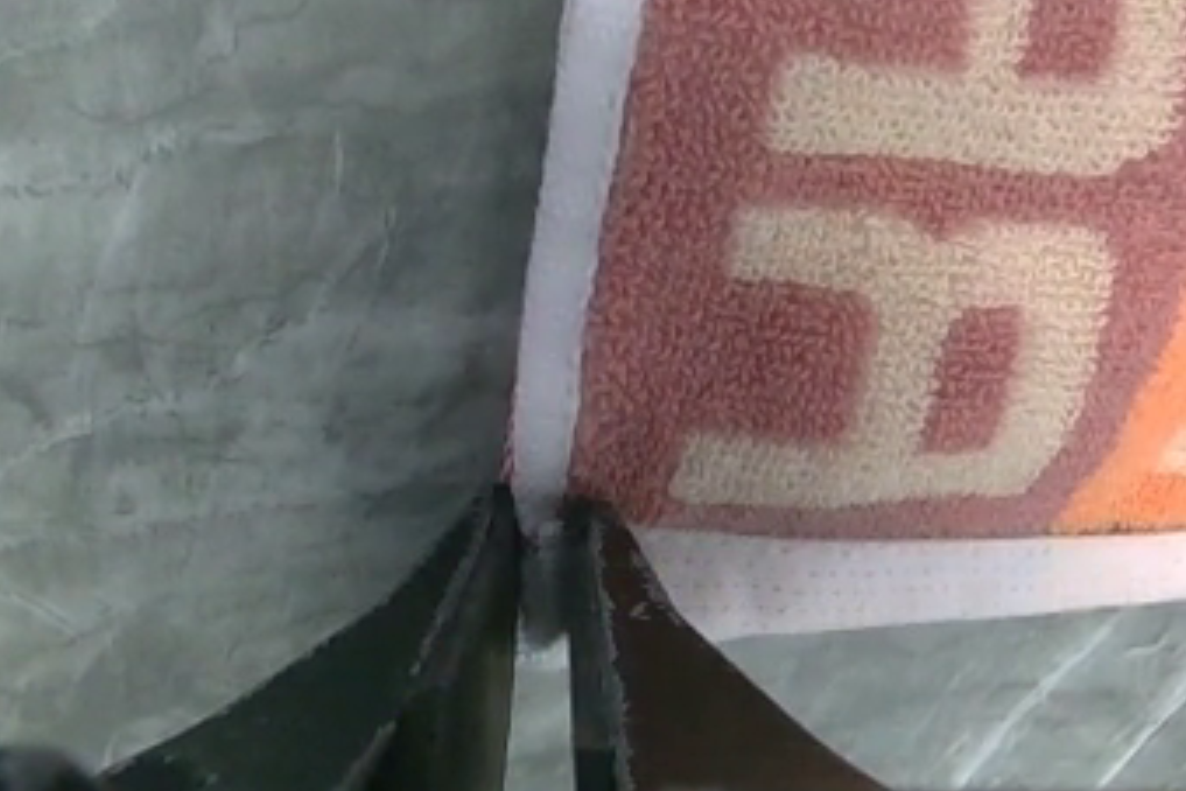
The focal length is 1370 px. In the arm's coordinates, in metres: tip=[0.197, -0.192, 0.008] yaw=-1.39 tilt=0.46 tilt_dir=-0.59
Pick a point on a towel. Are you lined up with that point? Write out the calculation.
Towel: pixel (1131, 162)
Spot straight below the gripper: (539, 524)
Offset right in the picture: about 0.061 m
Offset up in the picture: about 0.038 m
Picture right, in the arm's axes = (cos(yaw), sin(yaw)) = (cos(-1.39), sin(-1.39)) = (0.180, -0.984)
Picture up, in the arm's axes = (-sin(yaw), cos(yaw)) = (0.984, 0.180)
Move = offset right * picture right + offset up * picture up = 0.061 * (0.180, -0.984) + 0.038 * (0.984, 0.180) = (0.048, -0.053) m
Goal = tip + move = (0.197, -0.192) + (0.048, -0.053) = (0.245, -0.245) m
Length of the move = sqrt(0.048^2 + (-0.053)^2) = 0.072 m
Lined up (within 0.02 m)? 0.072 >= 0.02, so no
